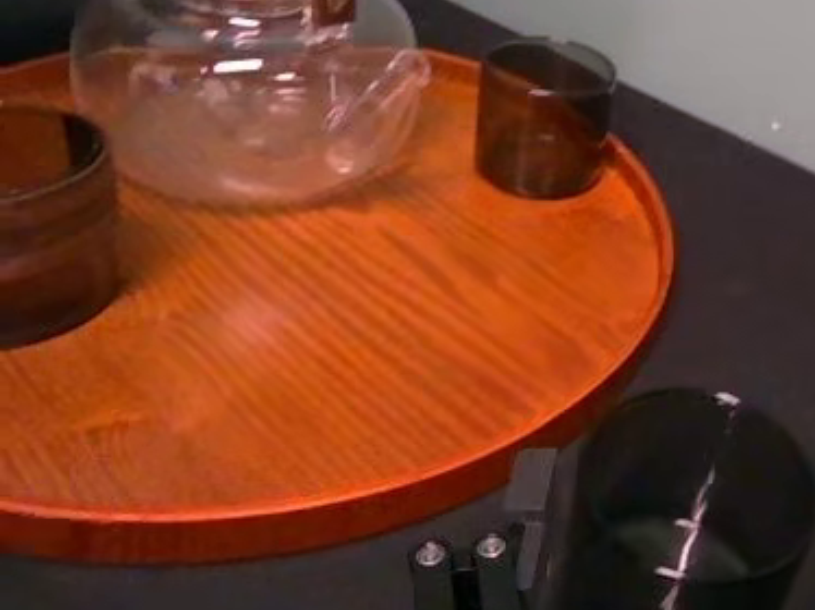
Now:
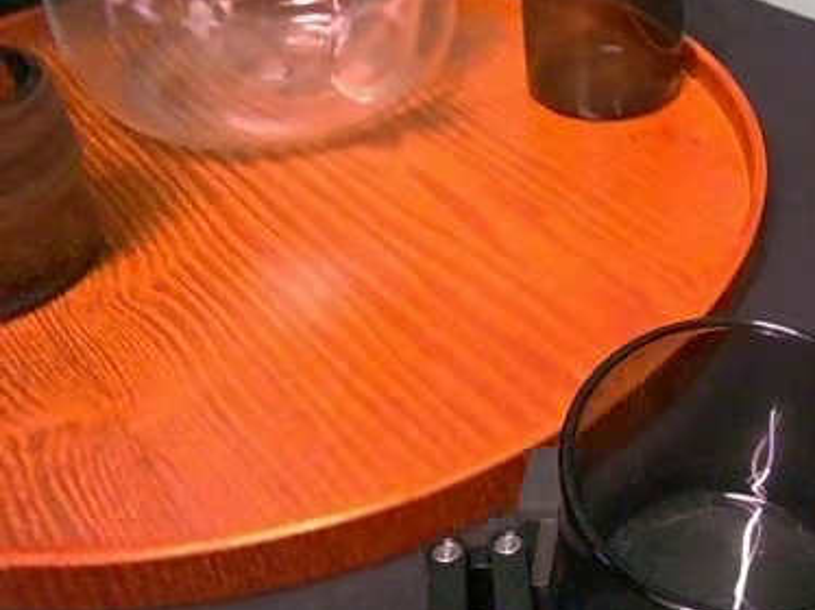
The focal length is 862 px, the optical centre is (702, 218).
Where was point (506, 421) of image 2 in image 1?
[473, 433]
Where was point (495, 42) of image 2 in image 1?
[445, 124]
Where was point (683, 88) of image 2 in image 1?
[603, 176]
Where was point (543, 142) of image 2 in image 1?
[489, 214]
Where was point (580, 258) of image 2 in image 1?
[524, 310]
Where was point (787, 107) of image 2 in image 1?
[687, 197]
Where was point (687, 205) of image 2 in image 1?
[608, 273]
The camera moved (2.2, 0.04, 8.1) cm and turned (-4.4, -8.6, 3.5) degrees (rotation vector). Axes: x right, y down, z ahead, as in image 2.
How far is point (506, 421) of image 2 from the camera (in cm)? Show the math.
In image 1: (473, 433)
Lens distortion: small
Corrected for the turn = (473, 433) rotated by (4.4, 8.6, -3.5) degrees = (621, 368)
Shift in x = 621 - 506 = 115 px
Pixels from centre = 621 - 702 = -81 px
Depth = (focal length * move right - pixels from centre * move ahead) / shift = (862 * 2.2 - (-81) * 8.1) / 115 = (1896.4 - (-656.1)) / 115 = 2552.5 / 115 = 22.2 cm
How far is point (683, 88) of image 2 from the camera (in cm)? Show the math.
In image 1: (603, 176)
Lens distortion: small
Corrected for the turn = (603, 176) rotated by (4.4, 8.6, -3.5) degrees = (728, 112)
Shift in x = 728 - 683 = 45 px
Pixels from centre = 728 - 702 = 26 px
Depth = (focal length * move right - pixels from centre * move ahead) / shift = (862 * 2.2 - 26 * 8.1) / 45 = (1896.4 - 210.6) / 45 = 1685.8 / 45 = 37.5 cm
